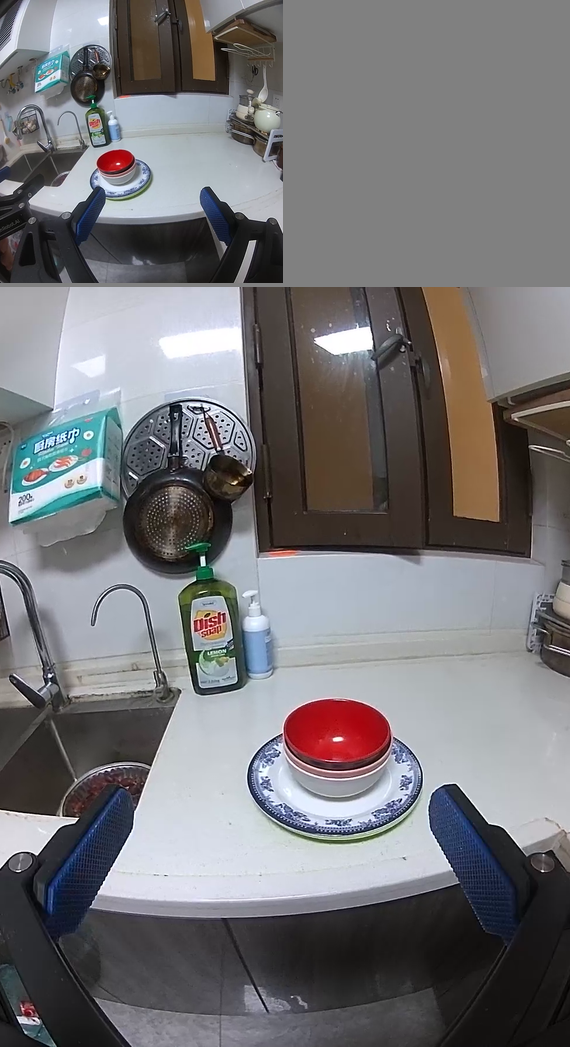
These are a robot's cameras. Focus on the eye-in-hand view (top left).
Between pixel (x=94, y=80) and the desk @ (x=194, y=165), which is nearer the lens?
the desk @ (x=194, y=165)
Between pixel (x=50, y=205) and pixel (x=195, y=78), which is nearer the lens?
pixel (x=50, y=205)
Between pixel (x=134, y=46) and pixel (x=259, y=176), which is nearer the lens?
pixel (x=259, y=176)
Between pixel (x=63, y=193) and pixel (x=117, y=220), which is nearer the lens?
pixel (x=117, y=220)
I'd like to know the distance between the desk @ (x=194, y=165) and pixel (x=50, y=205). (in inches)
22.0 inches
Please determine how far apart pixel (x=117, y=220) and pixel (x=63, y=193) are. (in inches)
9.5 inches
